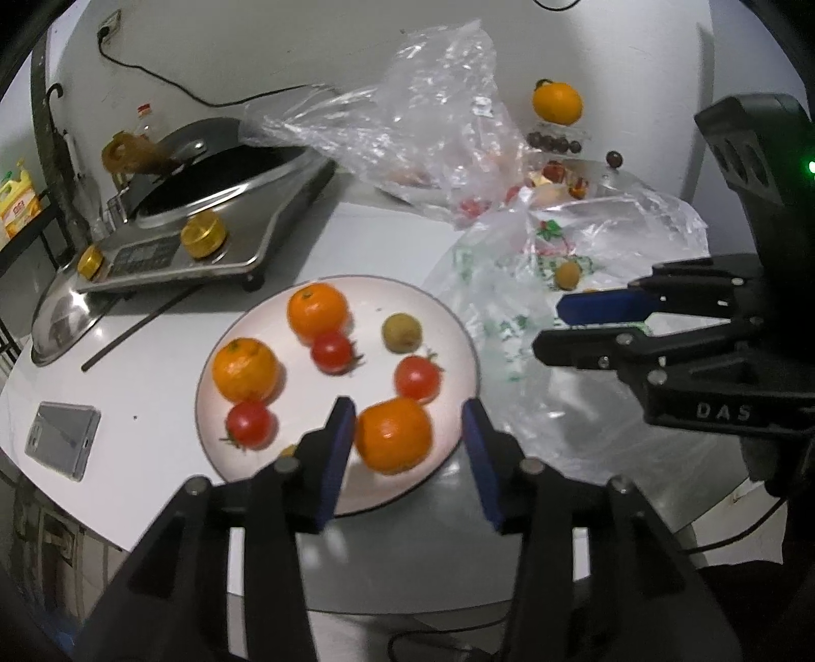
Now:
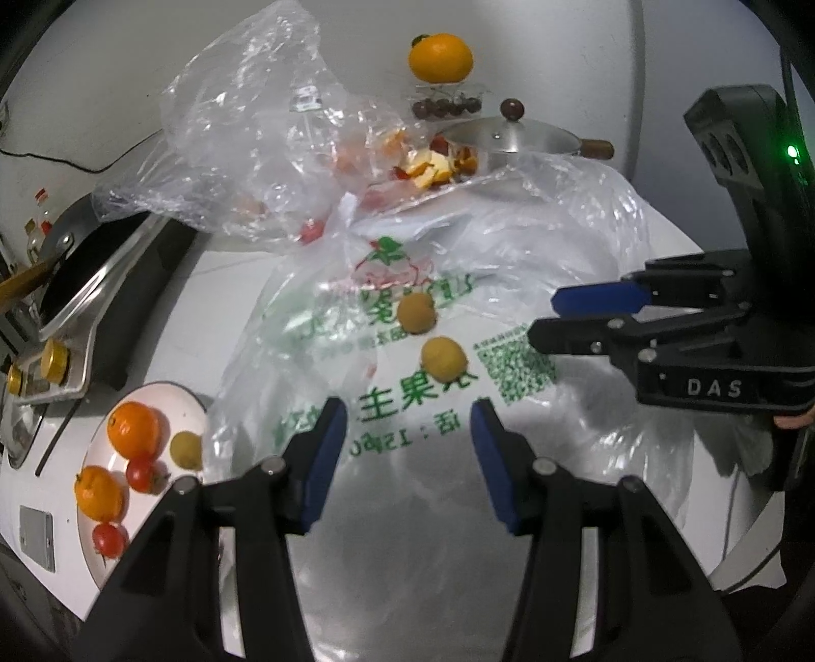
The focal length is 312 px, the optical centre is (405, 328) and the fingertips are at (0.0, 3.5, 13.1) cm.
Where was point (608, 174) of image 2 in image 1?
[684, 206]
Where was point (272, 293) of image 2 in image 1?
[471, 239]
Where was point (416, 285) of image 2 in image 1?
[567, 258]
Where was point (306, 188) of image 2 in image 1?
[473, 173]
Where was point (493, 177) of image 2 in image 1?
[621, 202]
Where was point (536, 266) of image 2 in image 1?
[636, 262]
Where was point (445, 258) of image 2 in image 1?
[585, 244]
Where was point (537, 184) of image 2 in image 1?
[642, 207]
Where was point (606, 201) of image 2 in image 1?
[681, 224]
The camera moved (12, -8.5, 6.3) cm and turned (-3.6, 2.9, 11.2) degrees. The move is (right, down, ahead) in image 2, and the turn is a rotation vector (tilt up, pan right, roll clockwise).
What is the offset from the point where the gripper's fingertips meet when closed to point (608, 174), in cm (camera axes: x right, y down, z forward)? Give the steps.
In image 1: (684, 206)
Lens distortion: too large to triangulate
Depth by eye ≈ 16.0 cm
Right of the camera ≈ 13.8 cm
Down from the camera ≈ -10.5 cm
From the fingertips = (right, down, depth) − fingertips = (13.8, -10.5, 16.0) − (0.0, 3.5, 13.1) = (13.8, -14.0, 2.9) cm
Would the fingertips close on that exact spot? no
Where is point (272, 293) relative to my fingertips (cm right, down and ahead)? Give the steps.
In image 1: (471, 239)
Lens distortion: too large to triangulate
Depth by eye ≈ 19.9 cm
Right of the camera ≈ -9.1 cm
Down from the camera ≈ -2.4 cm
From the fingertips = (right, down, depth) − fingertips = (-9.1, -2.4, 19.9) − (0.0, 3.5, 13.1) = (-9.1, -5.9, 6.8) cm
Would the fingertips close on that exact spot? no
